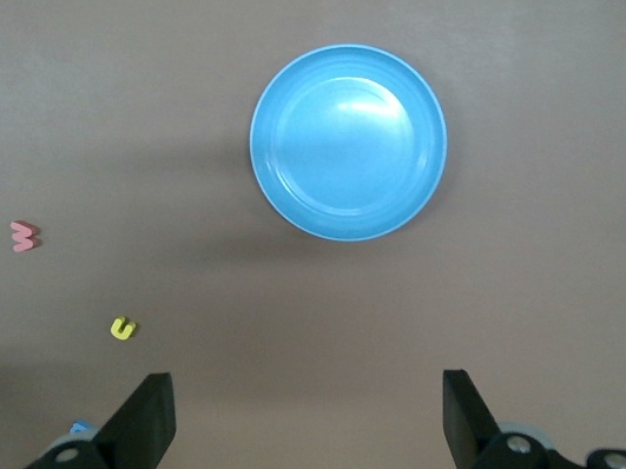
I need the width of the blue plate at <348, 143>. 19.7 centimetres
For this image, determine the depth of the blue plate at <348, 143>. 47.4 centimetres
